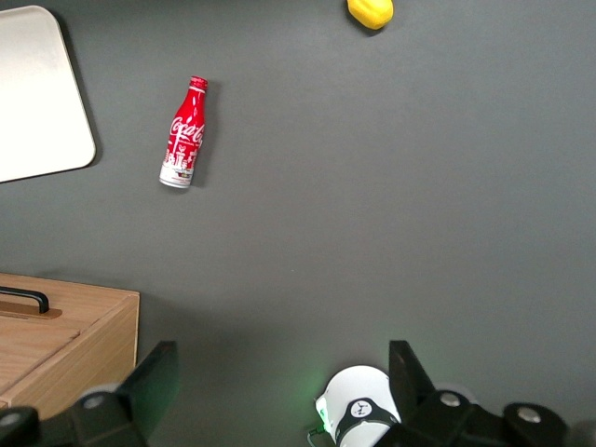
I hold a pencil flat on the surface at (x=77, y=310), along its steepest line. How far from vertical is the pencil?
1°
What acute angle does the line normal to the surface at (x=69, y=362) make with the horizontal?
2°
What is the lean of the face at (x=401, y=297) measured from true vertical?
90°
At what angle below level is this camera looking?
78°
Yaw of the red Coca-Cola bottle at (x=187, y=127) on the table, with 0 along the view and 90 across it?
20°
